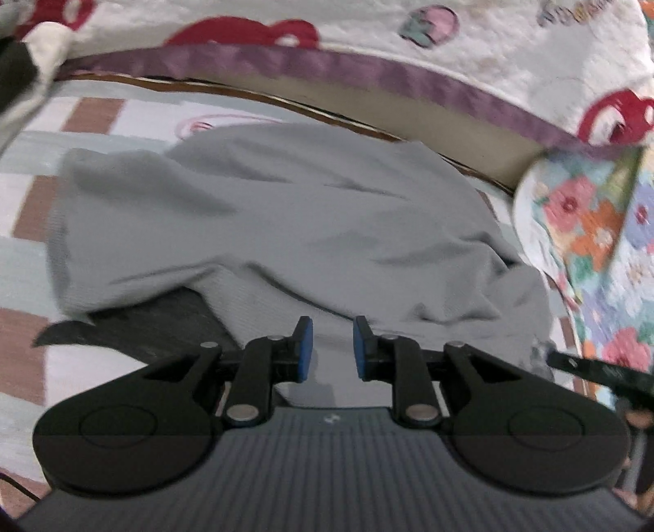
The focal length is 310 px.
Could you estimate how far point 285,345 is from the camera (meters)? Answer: Roughly 0.106 m.
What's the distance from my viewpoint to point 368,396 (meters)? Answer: It's roughly 0.241 m from the lens.
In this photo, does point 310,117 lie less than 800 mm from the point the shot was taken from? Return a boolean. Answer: True
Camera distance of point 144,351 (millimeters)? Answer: 182 mm, roughly.
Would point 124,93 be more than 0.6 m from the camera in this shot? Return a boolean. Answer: False
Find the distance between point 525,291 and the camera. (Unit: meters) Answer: The depth is 0.336 m.
